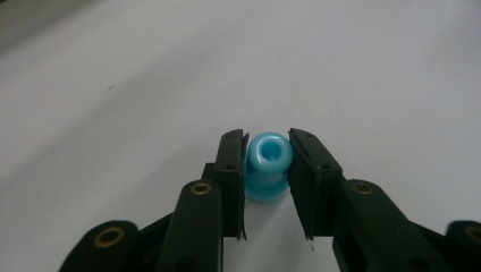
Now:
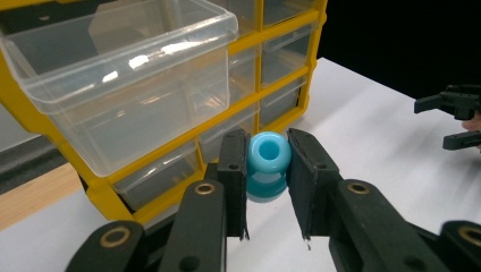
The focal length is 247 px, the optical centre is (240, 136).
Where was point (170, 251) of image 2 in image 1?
on the gripper
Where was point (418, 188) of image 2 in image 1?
[436, 18]
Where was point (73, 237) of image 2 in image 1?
out of view
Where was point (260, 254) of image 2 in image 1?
[44, 210]
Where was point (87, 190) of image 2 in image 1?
out of view
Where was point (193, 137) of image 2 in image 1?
out of view
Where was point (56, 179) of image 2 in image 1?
out of view
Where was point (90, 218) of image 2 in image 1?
out of view
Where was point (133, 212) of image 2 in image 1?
out of view
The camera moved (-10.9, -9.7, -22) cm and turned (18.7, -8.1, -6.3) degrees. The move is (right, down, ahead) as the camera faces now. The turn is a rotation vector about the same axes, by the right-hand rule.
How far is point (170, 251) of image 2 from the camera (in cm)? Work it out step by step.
Same point in image 1: it moves with the camera, so can't triangulate
Depth ≈ 5.0 cm
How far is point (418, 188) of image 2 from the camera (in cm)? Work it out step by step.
Same point in image 1: (436, 18)
Lens distortion: small
With the camera's turn undone = (436, 18) rotated by (-18.7, 8.1, 6.3) degrees = (487, 122)
Shift in x = 487 - 418 = 69 px
Pixels from centre = 487 - 240 = 247 px
Depth = (focal length · move right - pixels from centre · move ahead) / shift = (247 · (-10.9) - 247 · (-22)) / 69 = (-2692.3 - (-5434)) / 69 = 2741.7 / 69 = 39.7 cm
